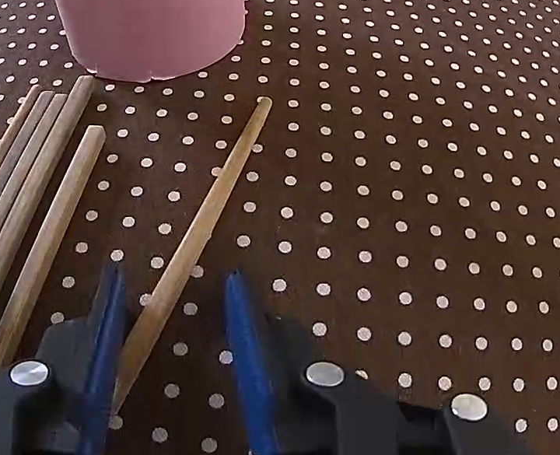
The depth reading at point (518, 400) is 0.115 m.
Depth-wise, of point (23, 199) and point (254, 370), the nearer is point (254, 370).
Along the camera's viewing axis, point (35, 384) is 0.068 m out.
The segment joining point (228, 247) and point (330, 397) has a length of 0.067 m.
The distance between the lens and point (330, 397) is 0.076 m.
